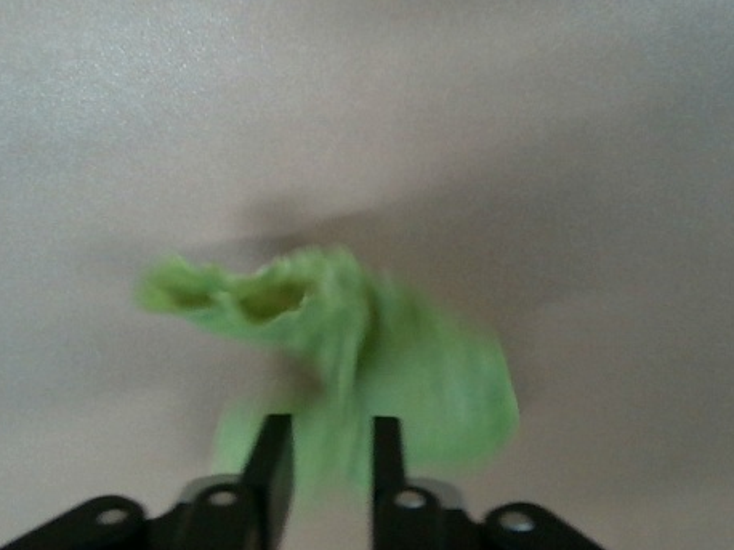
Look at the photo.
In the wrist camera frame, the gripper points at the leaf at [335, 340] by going up.
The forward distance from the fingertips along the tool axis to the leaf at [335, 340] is six centimetres.
